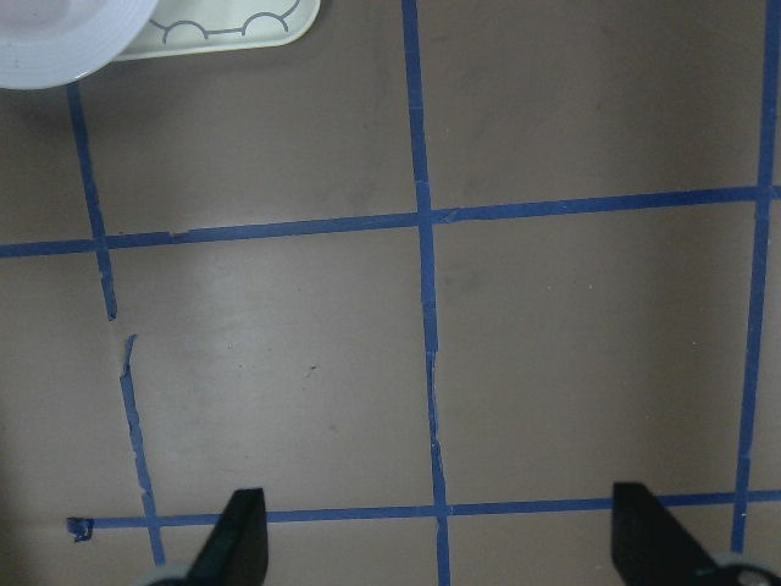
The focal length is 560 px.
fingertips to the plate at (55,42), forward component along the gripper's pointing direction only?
23.4 centimeters

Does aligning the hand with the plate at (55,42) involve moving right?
No

